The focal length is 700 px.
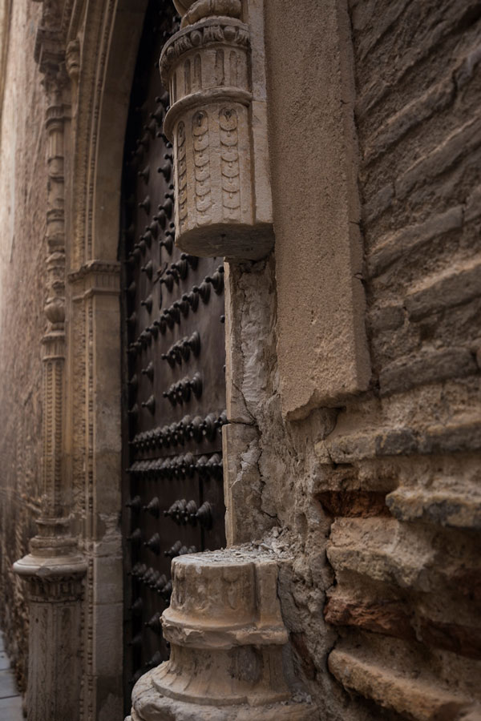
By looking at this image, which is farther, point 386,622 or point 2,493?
point 2,493

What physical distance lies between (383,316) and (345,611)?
1.82 ft

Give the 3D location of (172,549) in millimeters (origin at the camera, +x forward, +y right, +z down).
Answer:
(3127, -305, 852)

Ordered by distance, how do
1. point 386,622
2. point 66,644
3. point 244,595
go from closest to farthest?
point 386,622 → point 244,595 → point 66,644

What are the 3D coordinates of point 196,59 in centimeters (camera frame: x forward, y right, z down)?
(163, -10, -70)

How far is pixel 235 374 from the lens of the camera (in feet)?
5.86

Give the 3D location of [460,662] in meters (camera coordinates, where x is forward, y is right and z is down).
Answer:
(1.06, 0.33, 0.46)

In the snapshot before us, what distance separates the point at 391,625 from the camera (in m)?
1.19

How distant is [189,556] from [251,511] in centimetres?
20

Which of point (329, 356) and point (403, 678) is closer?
point (403, 678)

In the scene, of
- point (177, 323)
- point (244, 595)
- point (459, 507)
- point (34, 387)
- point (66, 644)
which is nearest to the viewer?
point (459, 507)

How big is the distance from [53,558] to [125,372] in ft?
3.84

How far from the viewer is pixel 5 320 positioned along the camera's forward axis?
9195 mm

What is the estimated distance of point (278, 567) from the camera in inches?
59.1

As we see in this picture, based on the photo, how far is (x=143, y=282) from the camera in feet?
13.1

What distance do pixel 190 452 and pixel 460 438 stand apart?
2101 mm

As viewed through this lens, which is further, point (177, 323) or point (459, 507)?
point (177, 323)

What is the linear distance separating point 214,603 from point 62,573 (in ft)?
9.16

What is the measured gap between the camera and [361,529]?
129 cm

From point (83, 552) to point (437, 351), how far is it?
3493mm

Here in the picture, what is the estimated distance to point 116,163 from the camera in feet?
14.0

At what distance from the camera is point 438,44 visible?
112 cm

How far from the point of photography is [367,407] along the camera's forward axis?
1.29 metres
